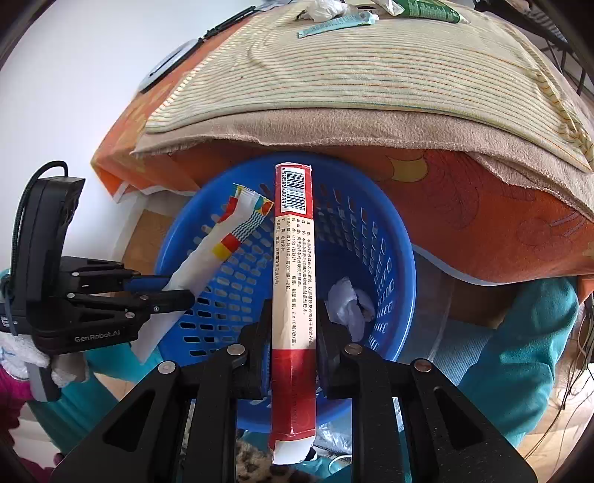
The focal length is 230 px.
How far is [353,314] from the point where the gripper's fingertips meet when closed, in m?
0.227

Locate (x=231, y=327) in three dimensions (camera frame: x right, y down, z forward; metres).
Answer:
(-0.086, 0.114, 0.304)

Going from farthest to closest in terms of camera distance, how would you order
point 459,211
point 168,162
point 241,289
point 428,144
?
1. point 241,289
2. point 168,162
3. point 459,211
4. point 428,144

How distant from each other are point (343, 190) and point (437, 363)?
32.5 centimetres

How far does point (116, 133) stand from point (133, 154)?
353mm

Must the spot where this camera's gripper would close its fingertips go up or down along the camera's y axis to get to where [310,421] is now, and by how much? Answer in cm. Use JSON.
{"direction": "down", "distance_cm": 4.0}

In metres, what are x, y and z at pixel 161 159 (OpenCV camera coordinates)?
(-0.198, -0.131, 0.287)

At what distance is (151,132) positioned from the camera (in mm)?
230

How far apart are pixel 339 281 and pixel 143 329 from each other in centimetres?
29.2

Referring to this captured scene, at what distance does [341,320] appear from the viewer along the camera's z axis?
0.331 m

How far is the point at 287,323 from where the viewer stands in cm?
9.2

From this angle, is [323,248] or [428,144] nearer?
[428,144]

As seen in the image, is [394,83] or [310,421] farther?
[394,83]

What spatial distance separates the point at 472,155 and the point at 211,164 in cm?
27.2

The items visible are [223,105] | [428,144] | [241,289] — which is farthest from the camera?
[241,289]

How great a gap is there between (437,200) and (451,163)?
49 mm

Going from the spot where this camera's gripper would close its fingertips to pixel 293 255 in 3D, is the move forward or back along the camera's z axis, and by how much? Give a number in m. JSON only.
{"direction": "back", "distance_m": 0.027}

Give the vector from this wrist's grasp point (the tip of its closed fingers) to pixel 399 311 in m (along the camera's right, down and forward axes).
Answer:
(0.067, 0.005, 0.001)

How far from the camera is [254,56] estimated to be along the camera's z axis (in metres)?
0.202

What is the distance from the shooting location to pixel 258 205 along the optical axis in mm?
191

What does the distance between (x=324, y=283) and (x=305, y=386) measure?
0.300 meters

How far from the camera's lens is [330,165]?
18.1cm

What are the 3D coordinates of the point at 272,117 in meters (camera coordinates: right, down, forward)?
(-0.015, -0.097, 0.151)

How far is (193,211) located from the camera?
0.777 ft

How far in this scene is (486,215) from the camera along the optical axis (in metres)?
0.131

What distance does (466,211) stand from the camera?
144 millimetres

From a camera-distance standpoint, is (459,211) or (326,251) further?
(326,251)
